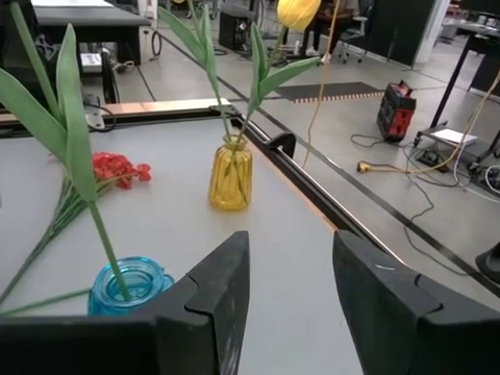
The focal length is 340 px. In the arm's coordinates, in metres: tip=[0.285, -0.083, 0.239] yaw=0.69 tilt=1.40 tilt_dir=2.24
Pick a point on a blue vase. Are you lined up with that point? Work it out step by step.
Blue vase: pixel (147, 280)
Where the gripper would land if lowered vertically: below the picture
Error right in the picture ≈ -0.079 m
Error up in the picture ≈ 0.093 m
Picture right, in the arm's axes = (cos(yaw), sin(yaw)) = (cos(0.69), sin(0.69)) = (0.771, 0.637)
Picture up, in the arm's axes = (-sin(yaw), cos(yaw)) = (-0.637, 0.771)
Move = error right × picture right + error up × picture up = -0.079 × (0.771, 0.637) + 0.093 × (-0.637, 0.771) = (-0.120, 0.021) m
New position = tip + move = (0.285, -0.083) + (-0.120, 0.021) = (0.165, -0.062) m
Length of the move = √((-0.120)² + 0.021²) = 0.122 m
Lined up (within 0.02 m)? 0.122 ≥ 0.02, so no
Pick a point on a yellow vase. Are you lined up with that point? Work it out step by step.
Yellow vase: pixel (232, 159)
Where the gripper would land if lowered vertically: below the picture
Error right in the picture ≈ -0.036 m
Error up in the picture ≈ 0.360 m
Picture right, in the arm's axes = (cos(yaw), sin(yaw)) = (cos(0.69), sin(0.69)) = (0.771, 0.637)
Picture up, in the arm's axes = (-sin(yaw), cos(yaw)) = (-0.637, 0.771)
Move = error right × picture right + error up × picture up = -0.036 × (0.771, 0.637) + 0.360 × (-0.637, 0.771) = (-0.257, 0.255) m
New position = tip + move = (0.285, -0.083) + (-0.257, 0.255) = (0.028, 0.172) m
Length of the move = √((-0.257)² + 0.255²) = 0.362 m
Lined up (within 0.02 m)? 0.362 ≥ 0.02, so no
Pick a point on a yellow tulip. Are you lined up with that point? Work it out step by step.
Yellow tulip: pixel (298, 22)
Where the gripper would land if lowered vertically: below the picture
Error right in the picture ≈ 0.018 m
Error up in the picture ≈ 0.270 m
Picture right, in the arm's axes = (cos(yaw), sin(yaw)) = (cos(0.69), sin(0.69)) = (0.771, 0.637)
Picture up, in the arm's axes = (-sin(yaw), cos(yaw)) = (-0.637, 0.771)
Move = error right × picture right + error up × picture up = 0.018 × (0.771, 0.637) + 0.270 × (-0.637, 0.771) = (-0.158, 0.220) m
New position = tip + move = (0.285, -0.083) + (-0.158, 0.220) = (0.127, 0.137) m
Length of the move = √((-0.158)² + 0.220²) = 0.271 m
Lined up (within 0.02 m)? 0.271 ≥ 0.02, so no
